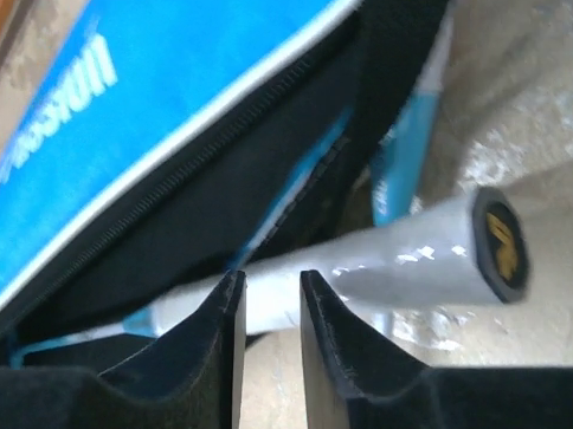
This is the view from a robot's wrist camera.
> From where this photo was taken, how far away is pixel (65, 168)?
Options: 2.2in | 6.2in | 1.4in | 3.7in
6.2in
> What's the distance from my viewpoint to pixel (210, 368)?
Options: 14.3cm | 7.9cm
7.9cm
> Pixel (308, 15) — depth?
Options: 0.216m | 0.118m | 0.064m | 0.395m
0.118m
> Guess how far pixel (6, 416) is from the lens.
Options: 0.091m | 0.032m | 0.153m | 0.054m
0.032m
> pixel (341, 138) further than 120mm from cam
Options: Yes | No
Yes
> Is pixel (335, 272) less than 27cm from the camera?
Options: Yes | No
Yes
